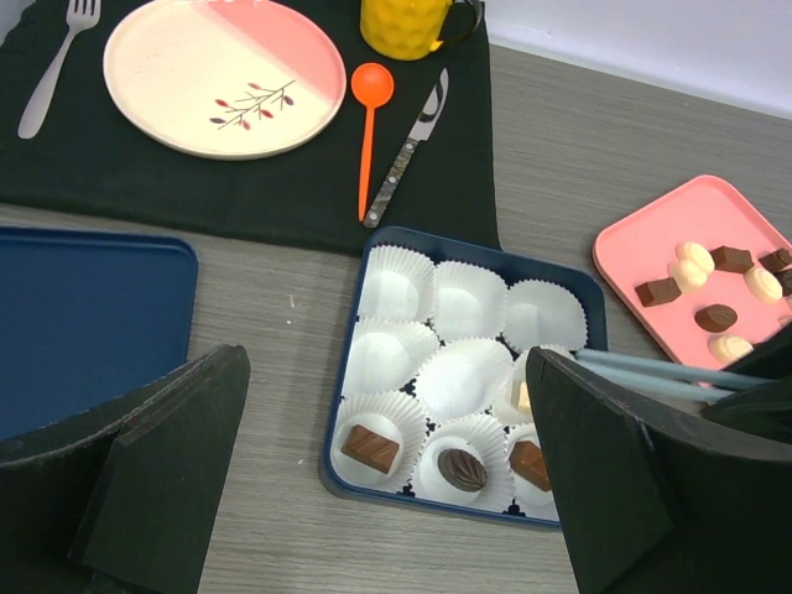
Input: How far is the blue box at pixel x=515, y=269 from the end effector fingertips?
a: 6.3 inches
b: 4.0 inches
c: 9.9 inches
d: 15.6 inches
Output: c: 9.9 inches
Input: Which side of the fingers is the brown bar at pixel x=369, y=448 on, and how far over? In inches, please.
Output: left: 0.6 inches
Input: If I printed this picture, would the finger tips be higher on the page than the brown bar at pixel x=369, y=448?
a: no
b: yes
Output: b: yes
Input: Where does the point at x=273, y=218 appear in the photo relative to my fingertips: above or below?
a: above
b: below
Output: a: above
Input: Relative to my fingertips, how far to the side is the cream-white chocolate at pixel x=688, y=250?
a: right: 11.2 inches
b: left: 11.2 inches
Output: a: right: 11.2 inches
